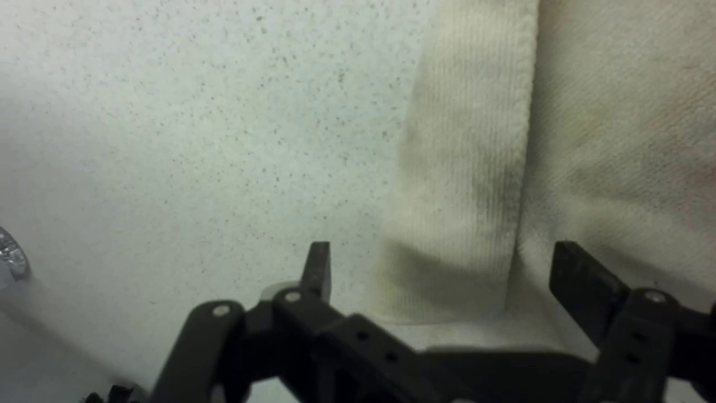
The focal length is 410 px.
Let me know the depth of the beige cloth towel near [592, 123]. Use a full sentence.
The depth at the beige cloth towel near [592, 123] is 15.9 centimeters.

